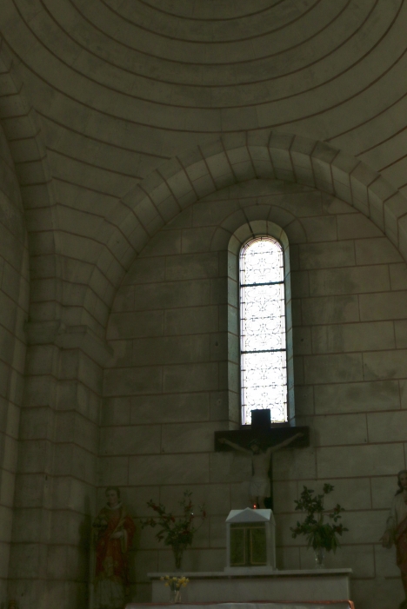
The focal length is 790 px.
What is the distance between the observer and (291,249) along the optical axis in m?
10.7

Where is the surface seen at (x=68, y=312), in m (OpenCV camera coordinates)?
(-1.69, 0.10, 10.02)

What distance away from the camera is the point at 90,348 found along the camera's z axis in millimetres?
10185

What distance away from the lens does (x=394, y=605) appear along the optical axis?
8726mm

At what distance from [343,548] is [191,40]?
6.53 metres

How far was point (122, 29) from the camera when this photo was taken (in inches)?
390

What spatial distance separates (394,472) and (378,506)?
437mm

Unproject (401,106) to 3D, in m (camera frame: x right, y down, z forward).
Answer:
(2.34, -2.35, 9.27)

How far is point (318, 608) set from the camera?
739cm

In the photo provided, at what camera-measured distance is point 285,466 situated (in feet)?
31.7

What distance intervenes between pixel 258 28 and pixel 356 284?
3.50m

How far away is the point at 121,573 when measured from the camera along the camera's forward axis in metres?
9.23

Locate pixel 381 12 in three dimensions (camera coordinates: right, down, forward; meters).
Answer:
(2.06, -3.39, 9.10)

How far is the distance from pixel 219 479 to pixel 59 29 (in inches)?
228

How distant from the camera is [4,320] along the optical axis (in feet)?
31.0

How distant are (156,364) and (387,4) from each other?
5278 millimetres

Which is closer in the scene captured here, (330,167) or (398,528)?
(398,528)

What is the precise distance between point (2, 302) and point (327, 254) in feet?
13.8

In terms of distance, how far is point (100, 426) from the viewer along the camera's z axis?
34.2 ft

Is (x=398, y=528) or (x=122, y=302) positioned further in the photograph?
(x=122, y=302)

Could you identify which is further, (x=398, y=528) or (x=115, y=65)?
(x=115, y=65)
